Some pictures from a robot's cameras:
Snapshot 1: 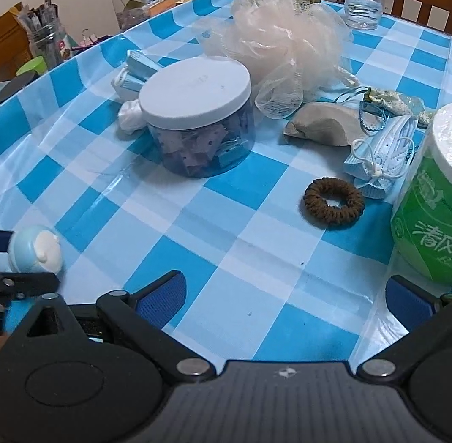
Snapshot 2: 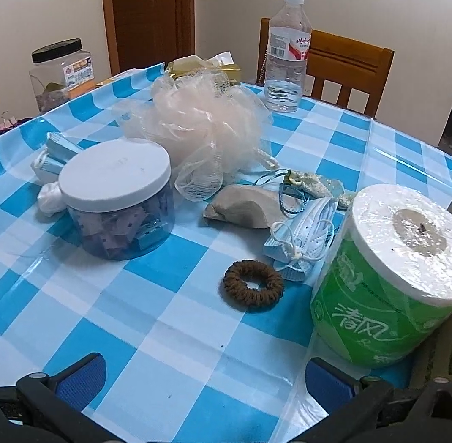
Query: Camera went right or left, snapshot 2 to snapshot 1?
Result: left
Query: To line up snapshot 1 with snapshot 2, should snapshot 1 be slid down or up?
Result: down
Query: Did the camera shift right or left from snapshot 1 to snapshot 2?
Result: right
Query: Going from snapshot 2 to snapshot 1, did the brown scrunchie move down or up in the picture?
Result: up
